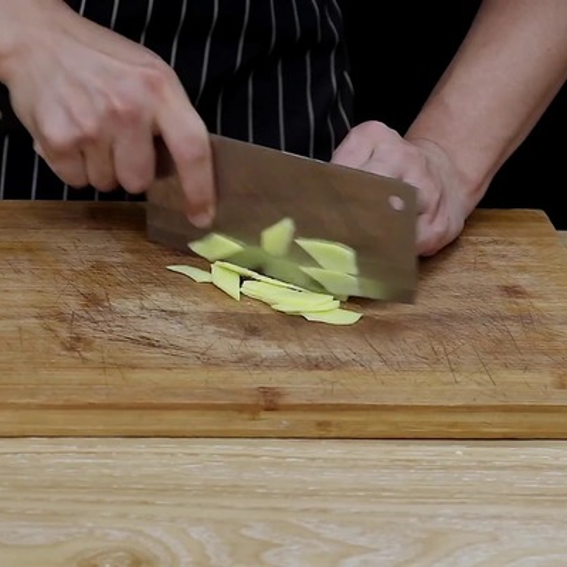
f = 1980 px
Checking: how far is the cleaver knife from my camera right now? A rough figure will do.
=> Approximately 1.4 m.
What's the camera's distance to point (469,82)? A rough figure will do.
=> Approximately 1.5 m.
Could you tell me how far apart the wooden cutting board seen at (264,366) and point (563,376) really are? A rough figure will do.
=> Approximately 0.2 m.
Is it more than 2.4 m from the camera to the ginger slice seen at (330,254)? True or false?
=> False.
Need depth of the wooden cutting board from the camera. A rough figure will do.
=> Approximately 1.3 m.
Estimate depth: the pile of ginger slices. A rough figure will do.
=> Approximately 1.4 m.
